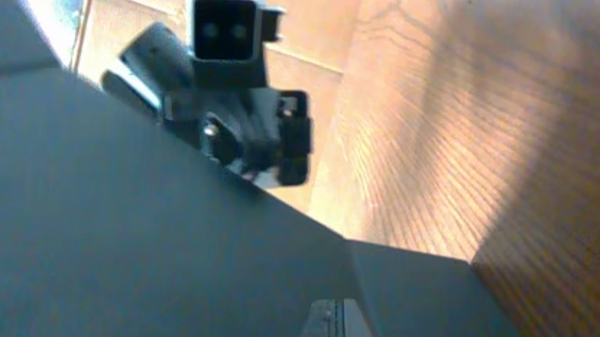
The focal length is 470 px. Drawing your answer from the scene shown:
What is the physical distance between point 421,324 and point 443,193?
162mm

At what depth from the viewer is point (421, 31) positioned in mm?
489

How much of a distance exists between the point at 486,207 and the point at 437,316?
0.302 feet

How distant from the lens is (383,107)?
587 mm

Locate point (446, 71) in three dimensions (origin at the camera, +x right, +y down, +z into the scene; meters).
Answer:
(0.127, -0.084, 0.398)

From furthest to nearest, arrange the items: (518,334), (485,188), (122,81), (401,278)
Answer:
(122,81)
(485,188)
(401,278)
(518,334)

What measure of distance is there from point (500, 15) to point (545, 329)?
0.211m

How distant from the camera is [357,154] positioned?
680mm

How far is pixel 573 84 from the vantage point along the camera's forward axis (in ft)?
0.723

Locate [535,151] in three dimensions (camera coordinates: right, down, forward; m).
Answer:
(0.126, -0.009, 0.242)

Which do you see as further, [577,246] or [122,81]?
[122,81]

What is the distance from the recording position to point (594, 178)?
0.194 meters

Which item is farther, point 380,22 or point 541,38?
point 380,22

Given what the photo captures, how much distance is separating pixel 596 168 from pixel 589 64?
0.176ft

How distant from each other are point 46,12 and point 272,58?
1.477 ft

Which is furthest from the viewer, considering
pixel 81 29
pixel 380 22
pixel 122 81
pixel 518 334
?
pixel 81 29

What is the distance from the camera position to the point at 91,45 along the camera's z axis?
3.164 ft

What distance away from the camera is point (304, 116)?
1.106ft

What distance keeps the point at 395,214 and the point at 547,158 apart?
0.769ft

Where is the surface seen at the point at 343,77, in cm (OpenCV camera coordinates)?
(9.2, -18.9, 96.8)

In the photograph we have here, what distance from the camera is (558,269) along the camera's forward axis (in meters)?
0.206

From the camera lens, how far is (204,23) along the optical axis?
29.4 cm

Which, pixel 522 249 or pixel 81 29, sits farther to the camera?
pixel 81 29
